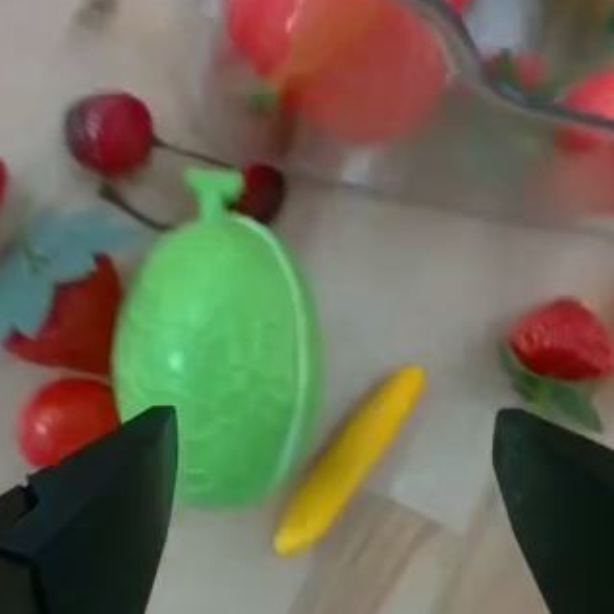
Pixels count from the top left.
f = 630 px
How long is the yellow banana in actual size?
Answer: The estimate for the length of the yellow banana is 7 cm.
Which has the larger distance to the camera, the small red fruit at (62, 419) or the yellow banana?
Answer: From the camera's viewpoint, the farther of the small red fruit at (62, 419) and the yellow banana is the yellow banana.
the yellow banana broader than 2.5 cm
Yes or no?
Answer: No
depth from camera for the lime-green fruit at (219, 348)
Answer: From where the picture was taken, the lime-green fruit at (219, 348) is about 14 cm away.
